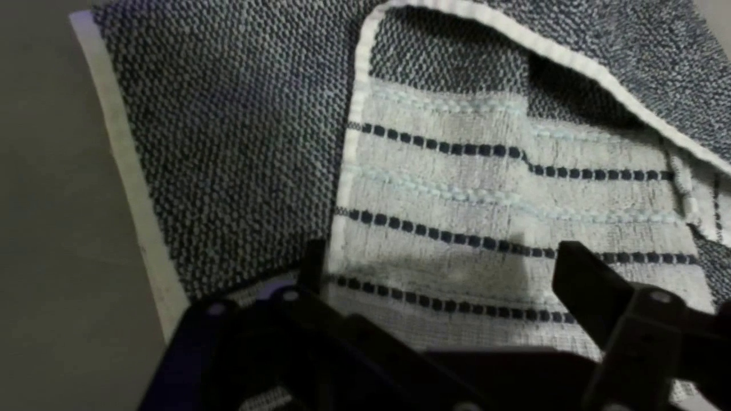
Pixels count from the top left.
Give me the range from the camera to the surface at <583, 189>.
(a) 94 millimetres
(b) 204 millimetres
(b) 204 millimetres

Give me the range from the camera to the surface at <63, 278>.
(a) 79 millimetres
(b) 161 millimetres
(b) 161 millimetres

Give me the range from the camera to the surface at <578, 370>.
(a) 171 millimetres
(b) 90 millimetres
(b) 90 millimetres

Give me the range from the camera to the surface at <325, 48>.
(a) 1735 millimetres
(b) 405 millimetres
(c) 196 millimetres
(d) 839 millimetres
(c) 196 millimetres

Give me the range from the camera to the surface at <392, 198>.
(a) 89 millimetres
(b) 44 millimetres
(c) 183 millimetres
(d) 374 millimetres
(c) 183 millimetres

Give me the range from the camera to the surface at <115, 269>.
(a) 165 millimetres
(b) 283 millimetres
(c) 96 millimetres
(a) 165 millimetres

